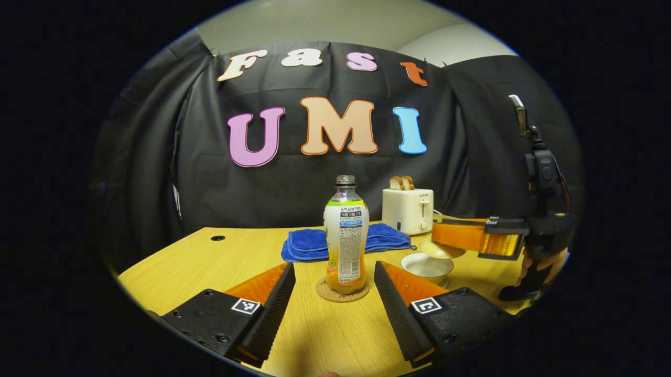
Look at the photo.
(1) If I'm looking through this camera, how far away is the coaster @ [342, 298] (centimeters)? Round it.
Solution: 20 centimeters.
(2) If you measured from the camera, would the table @ [209, 262] or the cup @ [427, 266] be closer?
Solution: The cup.
(3) Point [355, 134] — depth (centimeters)? Round it.
Solution: 74 centimeters.
(4) Looking at this photo, what's the depth of point [210, 285] (centimeters)? Round it.
Solution: 19 centimeters.
(5) Please report the distance between the lens and the bottle @ [346, 238]. Use centimeters. Round it.
Solution: 19 centimeters.
(6) Check whether the distance from the camera to the lid @ [443, 250] is below 10 centimeters. Answer yes or no.
Solution: No.
(7) Not the pixel distance, the real one: how far is the cup @ [427, 266] from the bottle @ [346, 238] (centimeters)? Round it.
Solution: 15 centimeters.
(8) what is distance of point [245, 116] to the camera
Use centimeters. Round it.
Solution: 59 centimeters.
